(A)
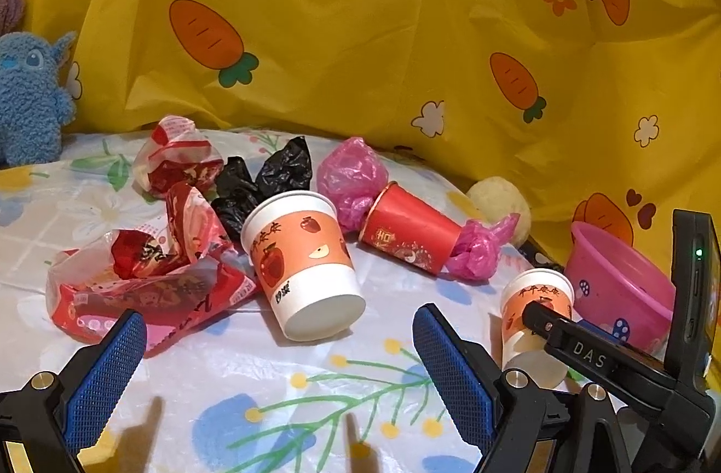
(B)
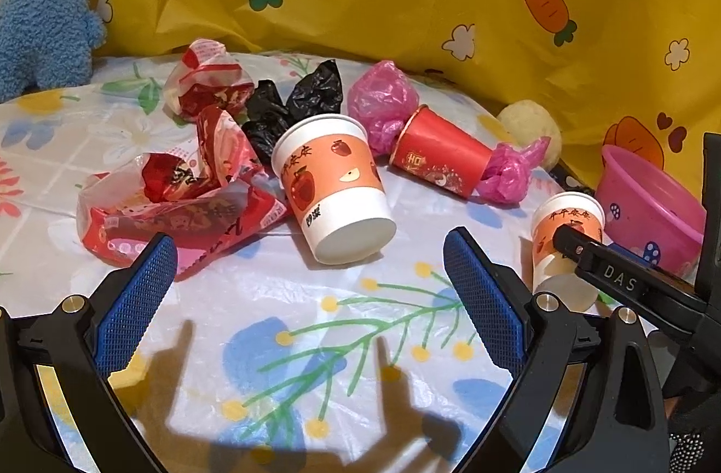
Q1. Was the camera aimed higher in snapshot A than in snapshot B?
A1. yes

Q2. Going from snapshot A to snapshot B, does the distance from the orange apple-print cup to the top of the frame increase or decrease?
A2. decrease

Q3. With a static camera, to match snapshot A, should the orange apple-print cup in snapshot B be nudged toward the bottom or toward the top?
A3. toward the bottom

